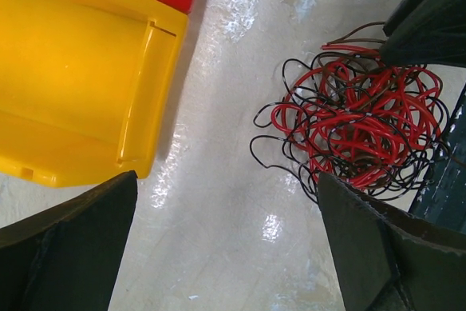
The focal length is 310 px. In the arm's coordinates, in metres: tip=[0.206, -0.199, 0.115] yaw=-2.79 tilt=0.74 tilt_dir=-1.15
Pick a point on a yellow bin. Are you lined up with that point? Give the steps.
Yellow bin: pixel (81, 50)
Where the gripper would land, going straight down: (239, 144)
Gap right in the image ≈ -0.123 m
Gap up in the image ≈ 0.074 m
Image right, in the arm's axes = (cos(yaw), sin(yaw)) = (cos(-2.79), sin(-2.79)) = (-0.939, -0.344)
Image up, in the arm's axes = (-sin(yaw), cos(yaw)) = (0.344, -0.939)
Move = gap right × image right + gap up × image up = -0.123 × (-0.939, -0.344) + 0.074 × (0.344, -0.939) = (0.141, -0.027) m
Goal = tip + move = (0.206, -0.199) + (0.141, -0.027) = (0.347, -0.226) m
Distance to move = √(0.141² + (-0.027)²) = 0.144 m
Lined up (within 0.02 m)? 0.144 ≥ 0.02, so no
